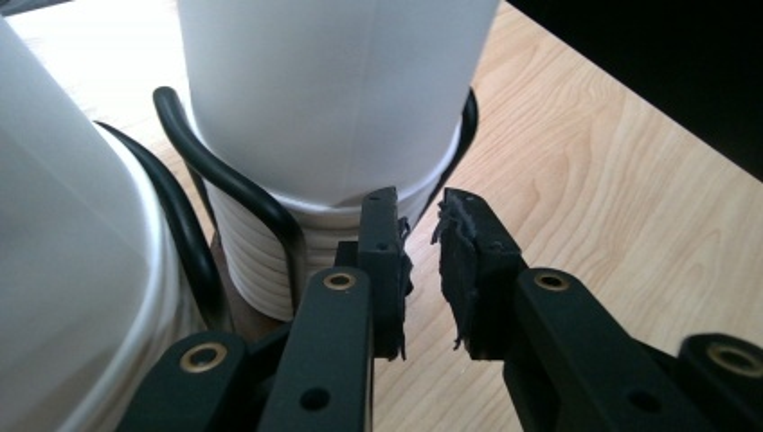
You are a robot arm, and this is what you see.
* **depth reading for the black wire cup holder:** 4 in
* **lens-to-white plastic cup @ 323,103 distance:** 3 in
